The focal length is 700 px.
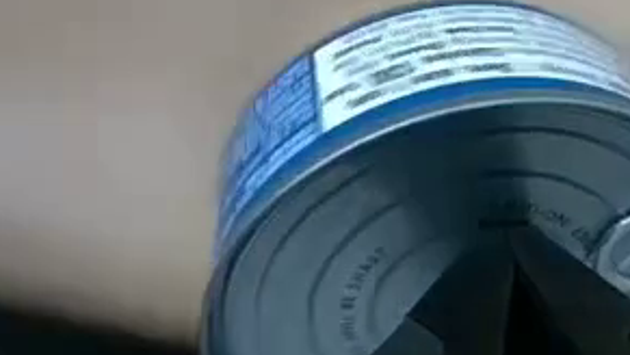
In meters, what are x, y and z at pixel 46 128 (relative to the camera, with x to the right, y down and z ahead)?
(-0.041, -0.008, 0.119)

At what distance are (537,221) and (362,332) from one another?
0.033 meters

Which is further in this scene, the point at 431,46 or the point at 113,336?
the point at 113,336

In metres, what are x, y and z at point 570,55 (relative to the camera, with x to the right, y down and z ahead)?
(0.037, -0.018, 0.096)

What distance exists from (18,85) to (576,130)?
0.271ft

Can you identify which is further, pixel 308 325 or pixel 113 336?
pixel 113 336

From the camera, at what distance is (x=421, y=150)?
0.094 metres

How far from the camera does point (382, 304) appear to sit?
0.360 ft

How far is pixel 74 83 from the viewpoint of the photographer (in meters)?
0.113

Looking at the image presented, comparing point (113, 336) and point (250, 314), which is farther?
point (113, 336)

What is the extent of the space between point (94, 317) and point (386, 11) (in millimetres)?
86

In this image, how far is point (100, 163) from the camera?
0.124m

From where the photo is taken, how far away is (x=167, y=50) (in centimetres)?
11.0

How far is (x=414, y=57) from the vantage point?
0.098 meters

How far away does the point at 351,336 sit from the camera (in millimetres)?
113

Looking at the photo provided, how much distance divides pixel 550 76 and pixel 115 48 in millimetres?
64

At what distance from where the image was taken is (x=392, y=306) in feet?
0.360

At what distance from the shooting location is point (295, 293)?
0.350 ft

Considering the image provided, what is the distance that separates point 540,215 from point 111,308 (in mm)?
88

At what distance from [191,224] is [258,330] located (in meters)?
0.030

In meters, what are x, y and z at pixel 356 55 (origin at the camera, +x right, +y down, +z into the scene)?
(0.006, -0.018, 0.103)
